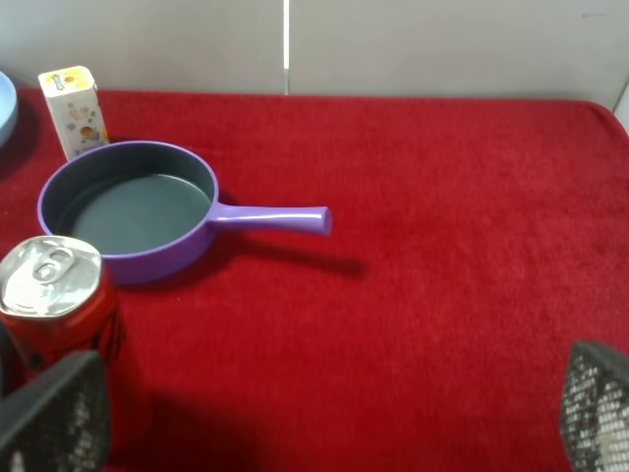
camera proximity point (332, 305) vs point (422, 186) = point (332, 305)
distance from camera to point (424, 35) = 66.2cm
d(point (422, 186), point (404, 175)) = 2.2cm
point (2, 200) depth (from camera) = 54.2cm
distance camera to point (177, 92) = 67.6cm
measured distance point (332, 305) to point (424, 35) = 35.0cm
